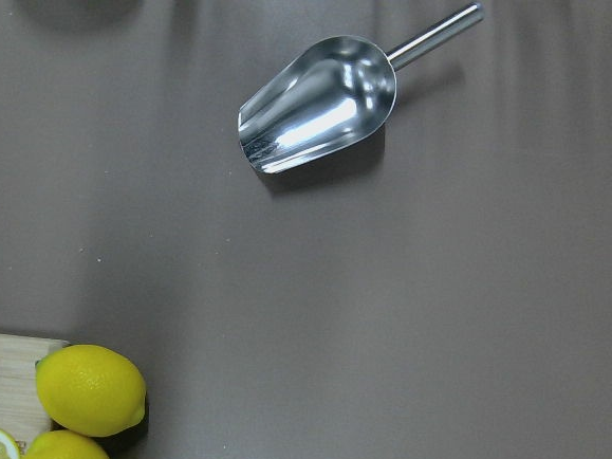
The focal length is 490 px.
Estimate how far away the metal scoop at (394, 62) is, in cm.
43.4
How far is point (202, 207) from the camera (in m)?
0.453
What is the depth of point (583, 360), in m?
0.441
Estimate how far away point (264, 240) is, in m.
0.450
